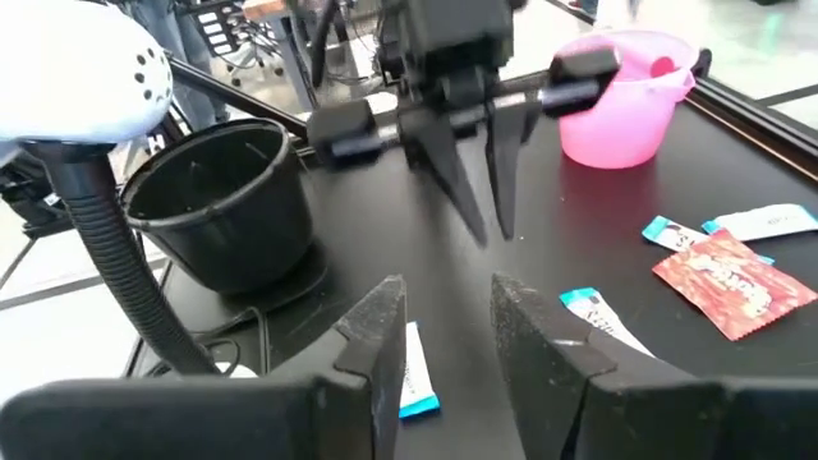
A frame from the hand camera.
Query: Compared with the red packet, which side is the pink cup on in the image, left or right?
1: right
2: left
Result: 2
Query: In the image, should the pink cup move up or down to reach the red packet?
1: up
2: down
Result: 2
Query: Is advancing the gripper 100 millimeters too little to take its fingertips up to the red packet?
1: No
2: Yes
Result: 2
